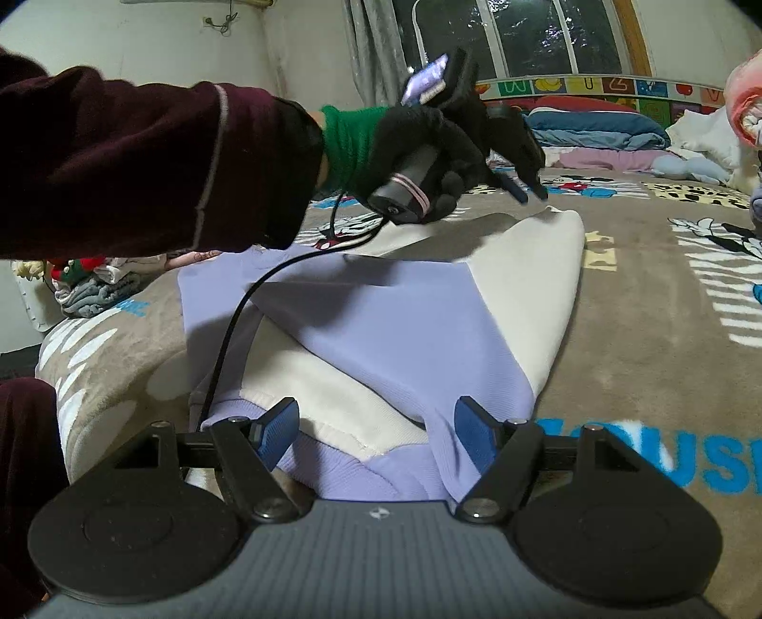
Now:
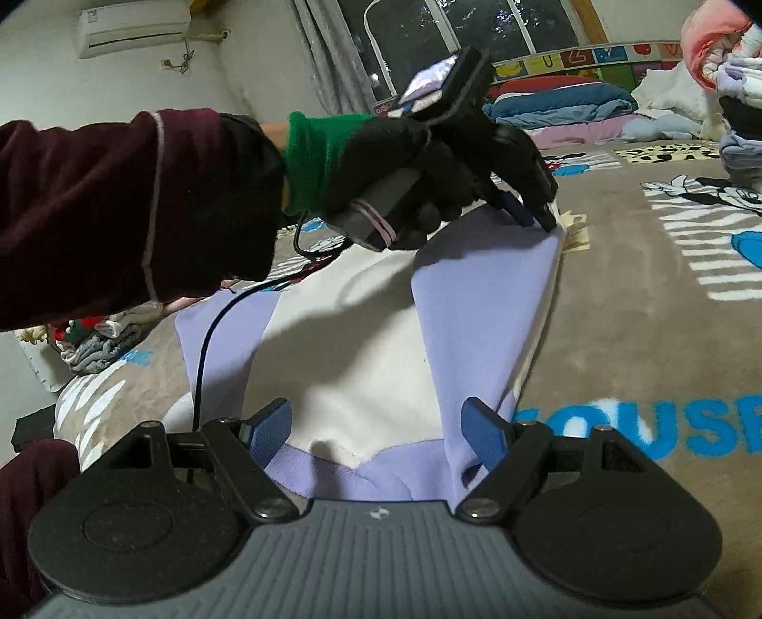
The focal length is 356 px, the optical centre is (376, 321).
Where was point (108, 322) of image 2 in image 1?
[109, 267]
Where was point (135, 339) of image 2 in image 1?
[134, 288]
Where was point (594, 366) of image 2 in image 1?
[619, 386]
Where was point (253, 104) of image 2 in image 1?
[289, 73]
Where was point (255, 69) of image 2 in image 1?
[295, 41]
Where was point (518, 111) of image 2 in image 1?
[551, 126]
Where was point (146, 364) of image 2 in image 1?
[141, 315]
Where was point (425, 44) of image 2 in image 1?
[469, 45]
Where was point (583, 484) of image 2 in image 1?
on the gripper
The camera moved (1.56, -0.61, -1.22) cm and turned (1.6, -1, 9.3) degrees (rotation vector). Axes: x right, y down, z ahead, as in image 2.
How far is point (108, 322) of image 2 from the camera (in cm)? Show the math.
In image 1: (109, 267)
Lens distortion: too large to triangulate
Depth by eye ≈ 47.5 cm
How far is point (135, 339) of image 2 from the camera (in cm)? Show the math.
In image 1: (134, 288)
Lens distortion: too large to triangulate
Depth by eye ≈ 52.4 cm
